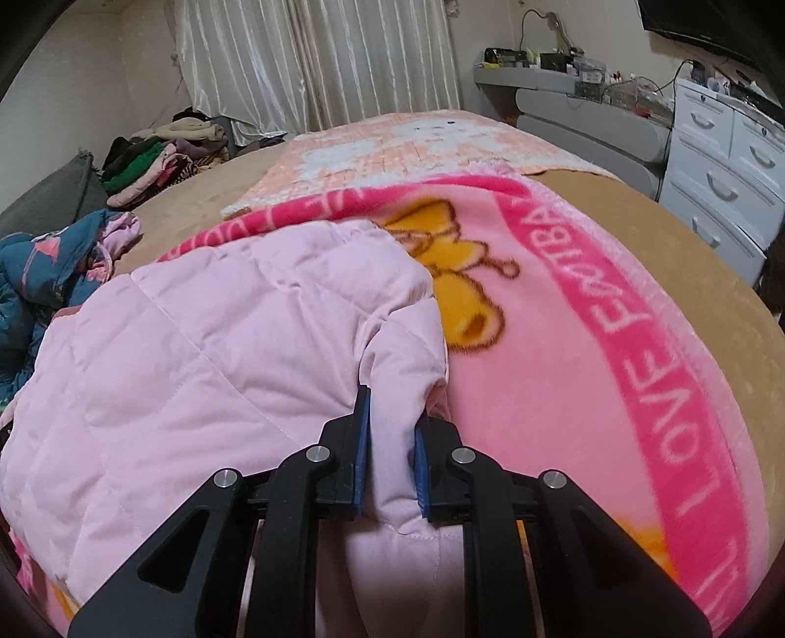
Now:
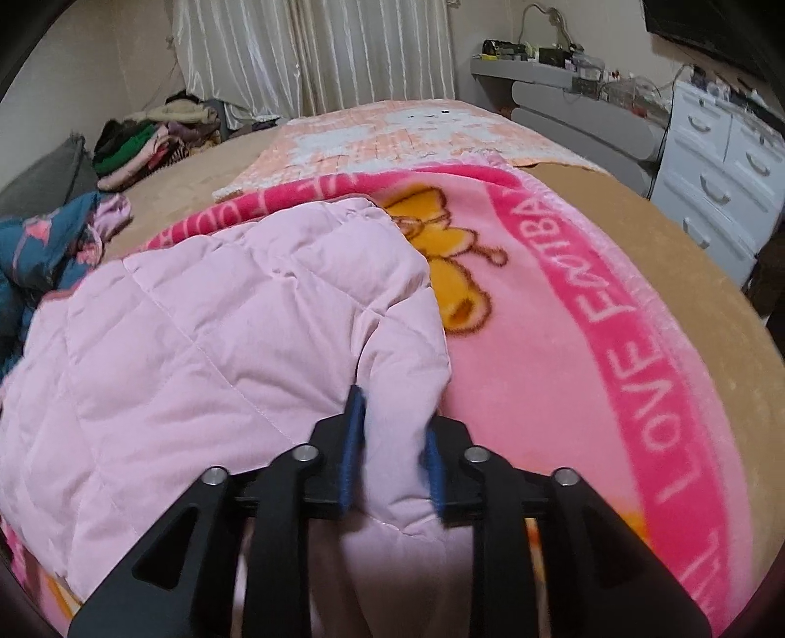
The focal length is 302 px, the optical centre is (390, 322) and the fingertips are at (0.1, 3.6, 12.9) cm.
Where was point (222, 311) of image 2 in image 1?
[229, 321]
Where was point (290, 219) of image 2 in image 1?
[293, 236]
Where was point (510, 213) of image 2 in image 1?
[519, 223]
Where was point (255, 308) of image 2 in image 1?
[261, 318]
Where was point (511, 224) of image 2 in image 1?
[521, 234]
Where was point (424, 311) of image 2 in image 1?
[426, 318]
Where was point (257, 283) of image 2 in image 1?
[263, 294]
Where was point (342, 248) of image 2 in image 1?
[346, 259]
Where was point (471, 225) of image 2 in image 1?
[480, 236]
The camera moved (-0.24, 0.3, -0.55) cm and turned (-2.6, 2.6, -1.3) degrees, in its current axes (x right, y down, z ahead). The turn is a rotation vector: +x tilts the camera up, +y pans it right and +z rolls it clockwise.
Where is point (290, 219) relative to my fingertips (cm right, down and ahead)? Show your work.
In image 1: (293, 236)
Lens distortion: too large to triangulate
Depth ≈ 18.6 cm
Right of the camera ≈ -6.7 cm
Down from the camera ≈ -6.9 cm
Offset = (right, down, depth) − fingertips = (-6.7, -6.9, 18.6) − (0.1, 3.6, 12.9) = (-6.8, -10.5, 5.7) cm
Would the fingertips close on that exact spot? no
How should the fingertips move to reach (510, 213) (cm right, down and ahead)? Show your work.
In image 1: (519, 223)
Lens distortion: too large to triangulate
Depth ≈ 29.6 cm
Right of the camera ≈ 13.0 cm
Down from the camera ≈ -12.0 cm
Offset = (right, down, depth) − fingertips = (13.0, -12.0, 29.6) − (0.1, 3.6, 12.9) = (12.9, -15.6, 16.7) cm
Would the fingertips close on that exact spot? no
